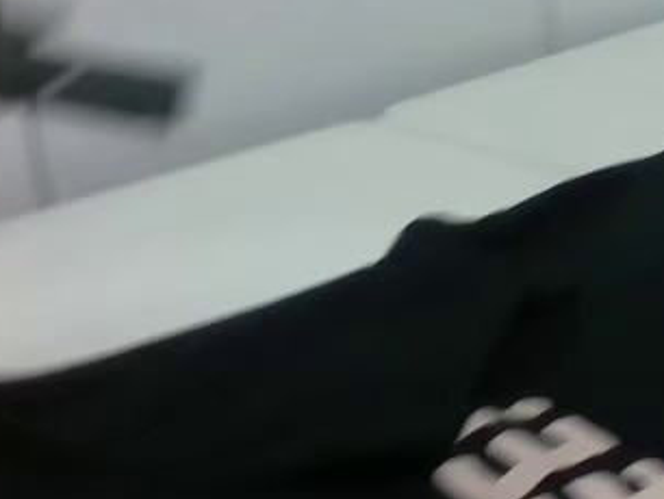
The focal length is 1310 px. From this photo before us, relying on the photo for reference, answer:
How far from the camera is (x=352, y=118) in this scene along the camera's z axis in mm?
942

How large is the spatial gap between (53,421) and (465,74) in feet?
1.746

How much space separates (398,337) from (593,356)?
8.5 cm

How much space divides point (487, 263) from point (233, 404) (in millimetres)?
146

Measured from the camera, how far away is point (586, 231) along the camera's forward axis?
61.7cm

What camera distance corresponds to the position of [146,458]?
1.591 feet

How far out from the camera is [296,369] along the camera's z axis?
0.528 metres

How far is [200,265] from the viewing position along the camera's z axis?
673 mm

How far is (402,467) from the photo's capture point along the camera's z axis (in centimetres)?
44.8

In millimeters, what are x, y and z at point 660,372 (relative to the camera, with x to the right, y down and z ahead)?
(120, 45, 476)

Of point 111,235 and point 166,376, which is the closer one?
point 166,376

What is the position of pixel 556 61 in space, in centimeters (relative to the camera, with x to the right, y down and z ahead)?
(16.4, -13.8, 95.1)

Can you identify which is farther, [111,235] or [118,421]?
[111,235]

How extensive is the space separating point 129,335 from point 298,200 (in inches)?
6.76

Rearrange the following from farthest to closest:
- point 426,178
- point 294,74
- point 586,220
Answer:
point 294,74, point 426,178, point 586,220

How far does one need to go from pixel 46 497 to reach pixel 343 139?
0.419m

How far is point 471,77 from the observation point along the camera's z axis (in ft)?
3.199

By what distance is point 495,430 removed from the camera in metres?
0.459

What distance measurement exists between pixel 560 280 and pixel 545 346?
0.062 metres

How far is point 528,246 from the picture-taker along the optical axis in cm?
61.2

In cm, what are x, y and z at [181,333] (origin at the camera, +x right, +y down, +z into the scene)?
(-6.4, 3.6, 58.1)

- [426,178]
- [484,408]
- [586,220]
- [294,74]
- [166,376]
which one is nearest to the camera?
[484,408]
